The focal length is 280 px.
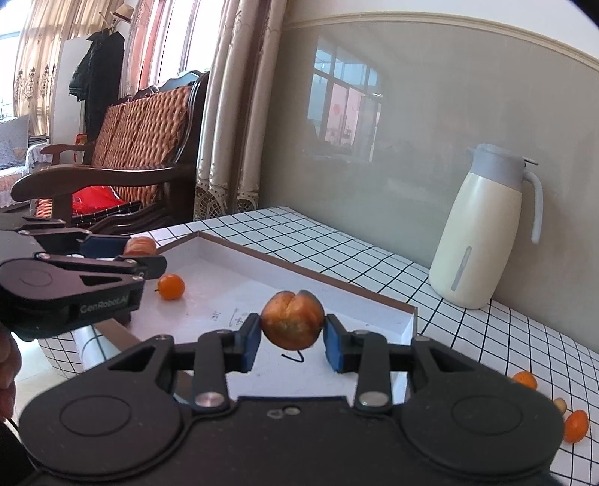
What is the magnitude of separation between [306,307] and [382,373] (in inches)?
2.80

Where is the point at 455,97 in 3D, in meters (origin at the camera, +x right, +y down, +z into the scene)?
(0.326, -0.318, 0.426)

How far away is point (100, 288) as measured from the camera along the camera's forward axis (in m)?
0.109

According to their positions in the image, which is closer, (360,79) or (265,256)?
(265,256)

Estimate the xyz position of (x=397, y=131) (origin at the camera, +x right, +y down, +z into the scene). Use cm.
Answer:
(22.4, -26.7, 53.1)

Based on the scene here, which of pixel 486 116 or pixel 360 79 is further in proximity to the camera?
pixel 360 79

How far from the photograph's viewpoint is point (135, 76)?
1429mm

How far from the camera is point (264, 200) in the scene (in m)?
0.828

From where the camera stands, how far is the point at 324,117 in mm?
639

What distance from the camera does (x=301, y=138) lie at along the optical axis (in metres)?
0.699

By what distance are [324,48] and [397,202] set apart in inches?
17.79

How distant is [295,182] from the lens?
2.443ft

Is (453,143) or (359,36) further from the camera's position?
(359,36)

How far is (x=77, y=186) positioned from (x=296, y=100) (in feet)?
2.079

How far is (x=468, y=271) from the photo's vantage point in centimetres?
38.5

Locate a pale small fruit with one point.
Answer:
[559,403]

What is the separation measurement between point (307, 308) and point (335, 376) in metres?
0.158

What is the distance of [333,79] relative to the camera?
0.593m

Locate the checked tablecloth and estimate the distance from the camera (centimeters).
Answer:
(505, 336), 34.2 centimeters

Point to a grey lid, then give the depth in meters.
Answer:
[497, 166], 0.331 meters

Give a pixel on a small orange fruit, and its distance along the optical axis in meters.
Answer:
(170, 286), 0.312 meters
